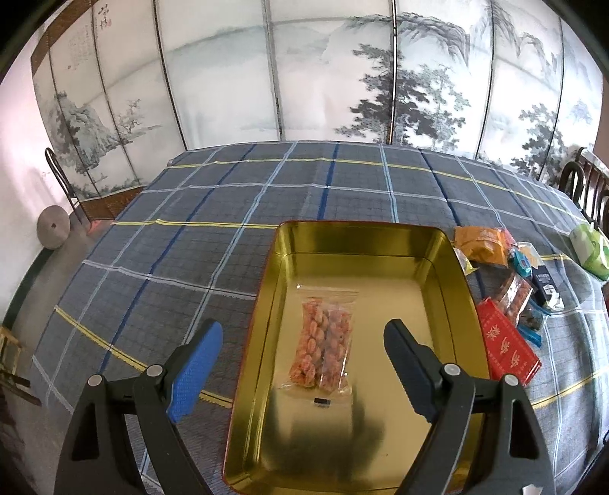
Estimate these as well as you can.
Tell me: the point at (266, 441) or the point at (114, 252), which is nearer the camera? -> The point at (266, 441)
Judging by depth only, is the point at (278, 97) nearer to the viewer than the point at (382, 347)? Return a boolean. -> False
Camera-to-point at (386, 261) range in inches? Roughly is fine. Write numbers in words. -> Ten inches
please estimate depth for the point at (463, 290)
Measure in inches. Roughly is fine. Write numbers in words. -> Seven inches
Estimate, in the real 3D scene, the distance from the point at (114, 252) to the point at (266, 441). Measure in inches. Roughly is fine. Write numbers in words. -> Fifteen inches
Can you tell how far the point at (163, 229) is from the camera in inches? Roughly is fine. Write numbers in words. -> Thirteen inches
